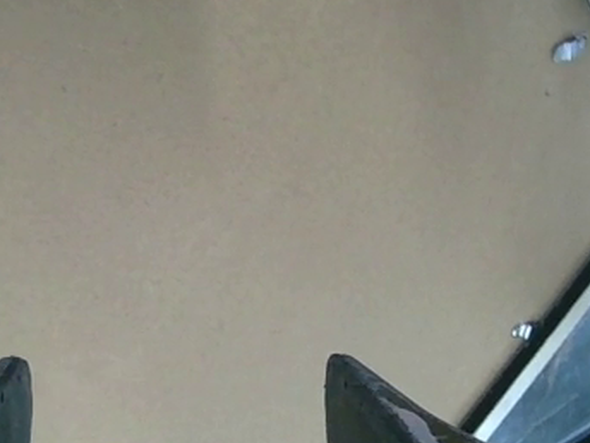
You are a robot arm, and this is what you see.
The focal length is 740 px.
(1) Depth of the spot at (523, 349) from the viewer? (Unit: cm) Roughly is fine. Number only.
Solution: 44
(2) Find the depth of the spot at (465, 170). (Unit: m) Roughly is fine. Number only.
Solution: 0.36
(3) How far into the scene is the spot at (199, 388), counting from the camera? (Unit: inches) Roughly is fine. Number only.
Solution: 12
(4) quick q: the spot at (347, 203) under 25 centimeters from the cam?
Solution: no
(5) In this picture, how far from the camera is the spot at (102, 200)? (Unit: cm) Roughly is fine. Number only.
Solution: 25
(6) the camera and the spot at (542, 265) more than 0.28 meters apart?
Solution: yes
